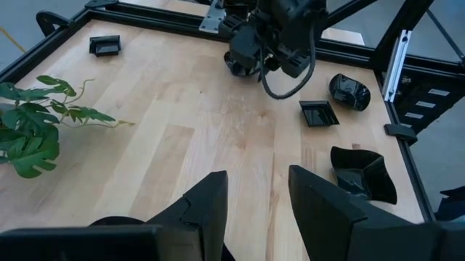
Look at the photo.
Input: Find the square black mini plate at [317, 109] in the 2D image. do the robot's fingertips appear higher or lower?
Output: lower
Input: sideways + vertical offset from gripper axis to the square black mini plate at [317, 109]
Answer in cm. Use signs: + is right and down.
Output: 14.6, 5.6
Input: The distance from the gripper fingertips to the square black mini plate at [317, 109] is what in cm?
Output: 37.5
